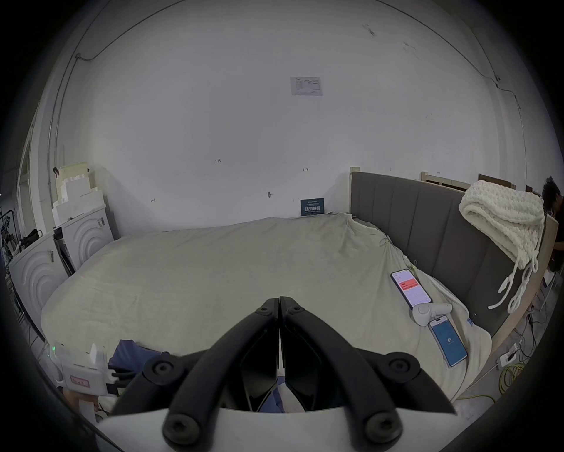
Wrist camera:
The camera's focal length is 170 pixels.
How far off is pixel x=232, y=249 from whoever took this picture? Answer: About 77cm
How far off is pixel x=151, y=148 from whoever took this picture? Answer: About 97cm
How far off is pixel x=157, y=189 from whoever took this picture? Answer: About 109cm
How far off is pixel x=298, y=86 from whoever took this picture? Answer: About 91cm
How far off is pixel x=387, y=154 from whoever took this picture? Answer: About 111cm
How far off is pixel x=227, y=256 from whoever took this picture? Answer: About 72cm
Quick one: depth of pixel x=194, y=161? Answer: About 105cm
Distance between pixel x=227, y=256 and pixel x=151, y=148 please Answer: About 113cm
